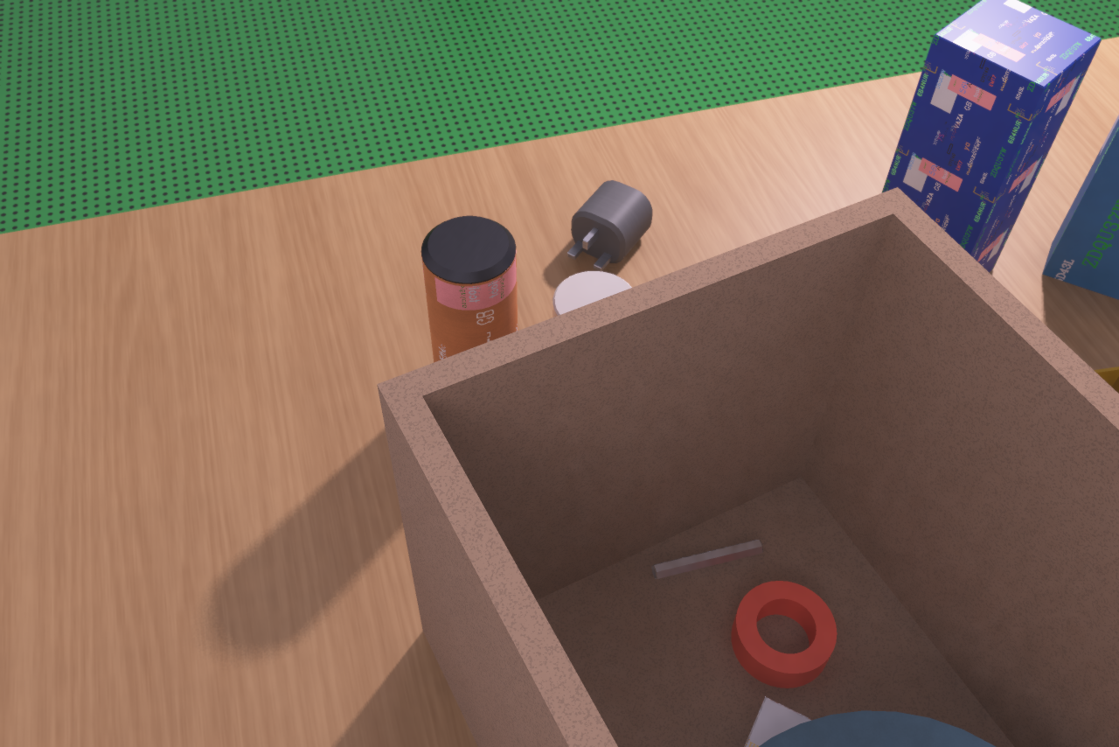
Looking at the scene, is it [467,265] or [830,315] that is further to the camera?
[467,265]

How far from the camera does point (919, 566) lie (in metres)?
0.57

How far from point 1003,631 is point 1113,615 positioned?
80 mm

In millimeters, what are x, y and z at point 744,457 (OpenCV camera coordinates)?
(104, 47, 596)

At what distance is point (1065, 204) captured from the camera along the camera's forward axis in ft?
2.70

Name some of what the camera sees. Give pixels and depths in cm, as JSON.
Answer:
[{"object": "plug", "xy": [610, 223], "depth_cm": 74.2}]

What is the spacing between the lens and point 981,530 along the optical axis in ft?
1.68

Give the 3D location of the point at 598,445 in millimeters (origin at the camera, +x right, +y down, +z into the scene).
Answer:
(19, 34, 509)

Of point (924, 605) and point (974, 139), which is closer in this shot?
point (924, 605)

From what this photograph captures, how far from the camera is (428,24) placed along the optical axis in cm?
202.1

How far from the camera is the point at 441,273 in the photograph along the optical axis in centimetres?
58.1

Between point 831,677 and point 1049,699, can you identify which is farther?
point 831,677

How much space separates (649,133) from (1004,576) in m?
0.48

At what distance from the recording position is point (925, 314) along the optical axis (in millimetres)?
492

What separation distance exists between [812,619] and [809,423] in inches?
4.29

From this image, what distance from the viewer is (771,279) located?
477mm

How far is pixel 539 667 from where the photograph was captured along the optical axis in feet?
1.14

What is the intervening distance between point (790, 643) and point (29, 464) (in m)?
0.47
